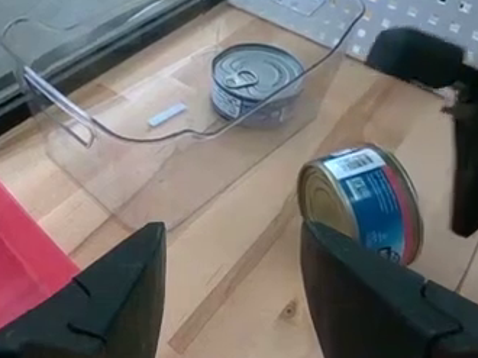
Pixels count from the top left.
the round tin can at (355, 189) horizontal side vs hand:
right
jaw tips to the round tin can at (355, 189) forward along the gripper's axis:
6 in
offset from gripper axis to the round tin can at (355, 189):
3 in right / 2 in down
